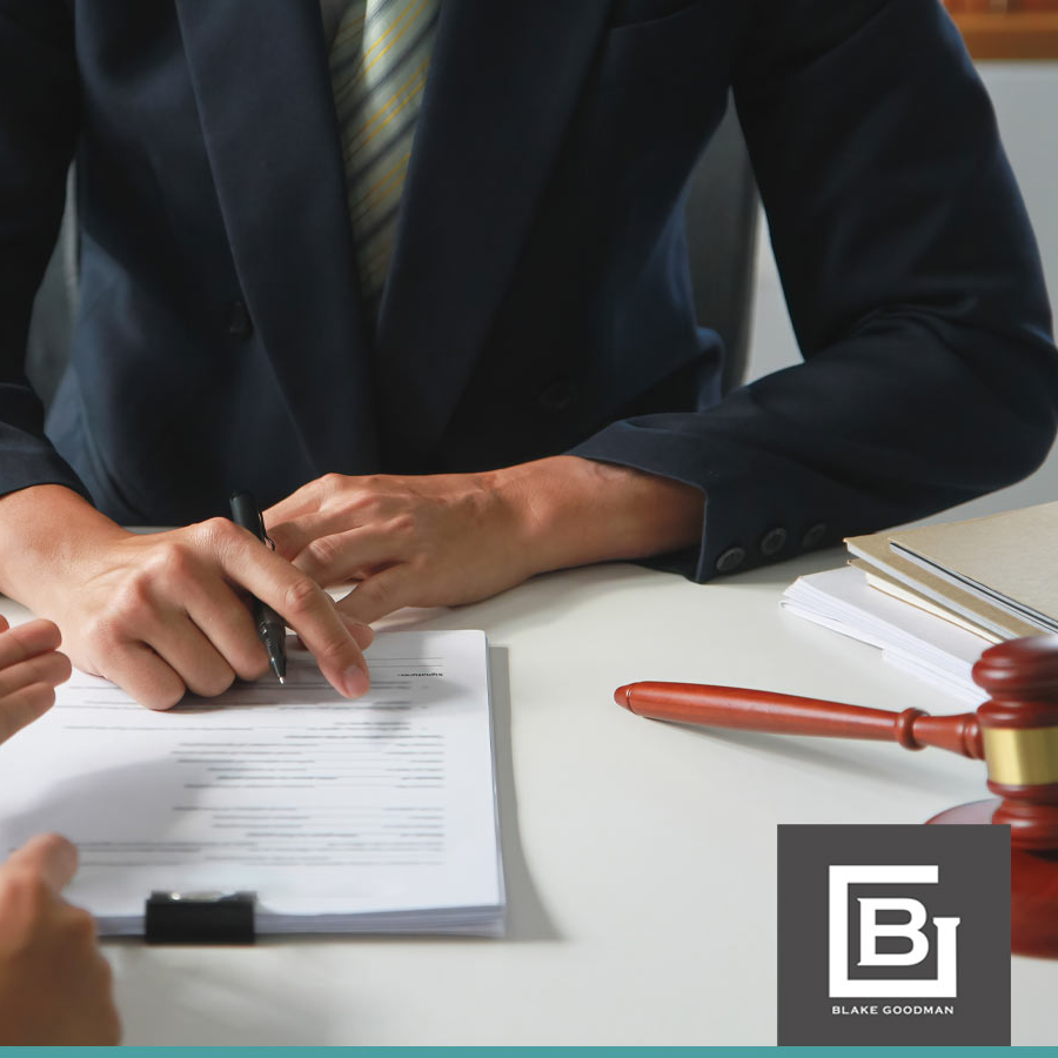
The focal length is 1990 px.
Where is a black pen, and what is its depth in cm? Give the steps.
Location: (262, 611)
Opposite edges: (242, 493), (281, 682)
Span in pixels = √((281 - 242)² + (682 - 493)²) = 193 px
Physical span ≈ 8.5 cm
Distance = focal length · physical span / span in pixels = 1990 · 8.5 / 193 = 87.6 cm
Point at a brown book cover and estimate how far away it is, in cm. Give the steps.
Location: (938, 588)
Opposite edges: (846, 538), (1042, 634)
Span in pixels = √((1042 - 846)² + (634 - 538)²) = 218 px
Physical span ≈ 9.5 cm
Distance = focal length · physical span / span in pixels = 1990 · 9.5 / 218 = 86.7 cm
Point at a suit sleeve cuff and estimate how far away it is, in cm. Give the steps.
Location: (729, 489)
Opposite edges: (602, 430), (817, 546)
Span in pixels = √((817 - 602)² + (546 - 430)²) = 244 px
Physical span ≈ 12.2 cm
Distance = focal length · physical span / span in pixels = 1990 · 12.2 / 244 = 99.5 cm
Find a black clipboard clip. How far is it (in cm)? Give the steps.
Location: (200, 918)
Opposite edges: (144, 919), (254, 917)
Span in pixels = √((254 - 144)² + (919 - 917)²) = 110 px
Physical span ≈ 3.9 cm
Distance = focal length · physical span / span in pixels = 1990 · 3.9 / 110 = 70.6 cm
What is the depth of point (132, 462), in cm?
124.4
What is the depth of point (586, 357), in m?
1.22
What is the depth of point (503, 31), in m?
1.09
